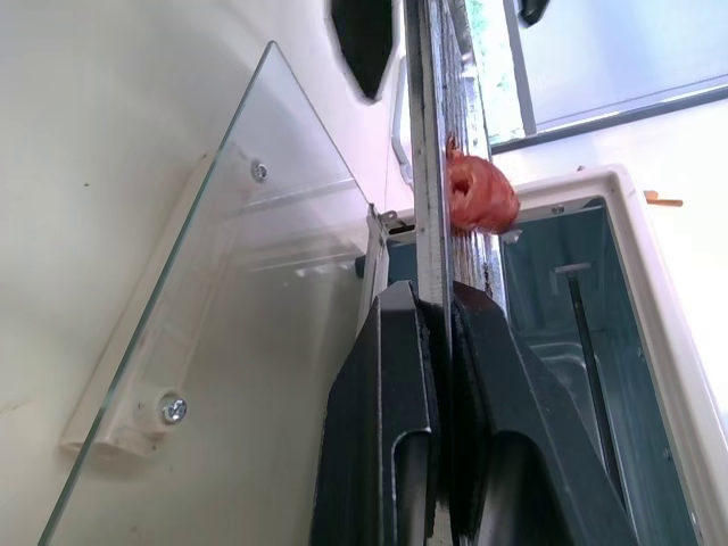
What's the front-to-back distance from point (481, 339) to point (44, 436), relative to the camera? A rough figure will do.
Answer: By about 5 cm.
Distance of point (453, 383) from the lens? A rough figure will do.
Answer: Roughly 7 cm.
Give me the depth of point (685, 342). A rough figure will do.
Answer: It's 18 cm away.
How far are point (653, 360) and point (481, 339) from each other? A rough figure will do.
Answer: 16 cm or so.
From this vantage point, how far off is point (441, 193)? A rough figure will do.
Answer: 8 cm from the camera.
